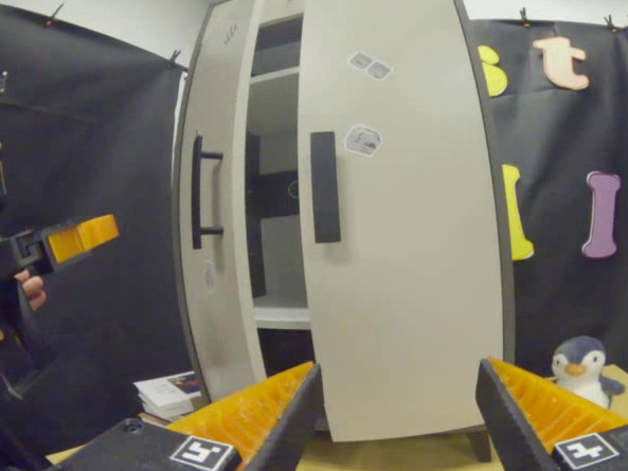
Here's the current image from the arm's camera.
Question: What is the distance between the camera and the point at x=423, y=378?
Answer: The point at x=423, y=378 sits 36.0 cm from the camera.

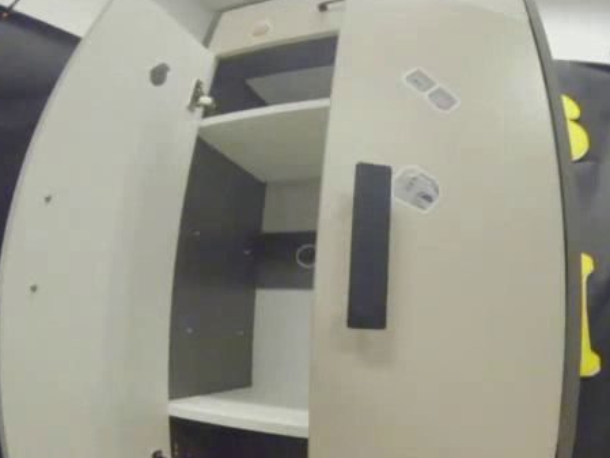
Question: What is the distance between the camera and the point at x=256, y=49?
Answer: The point at x=256, y=49 sits 61.4 cm from the camera.

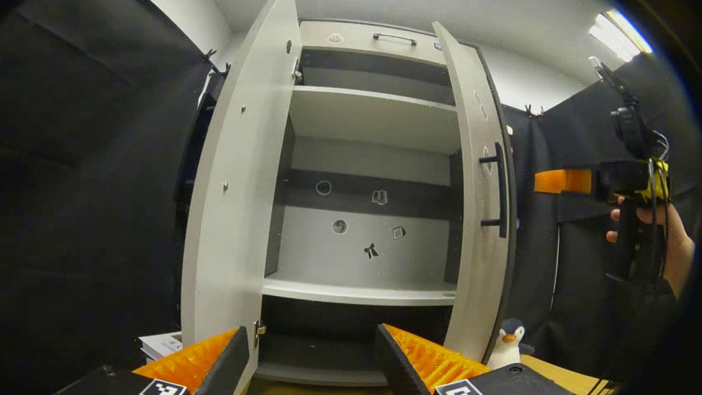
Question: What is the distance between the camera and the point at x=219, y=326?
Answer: The point at x=219, y=326 sits 20.4 cm from the camera.

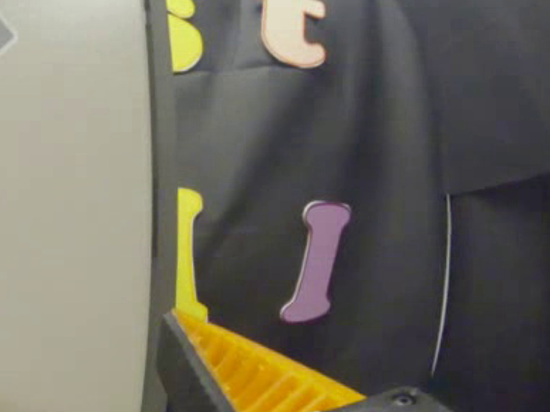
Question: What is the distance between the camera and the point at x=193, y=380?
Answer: The point at x=193, y=380 sits 12.1 cm from the camera.

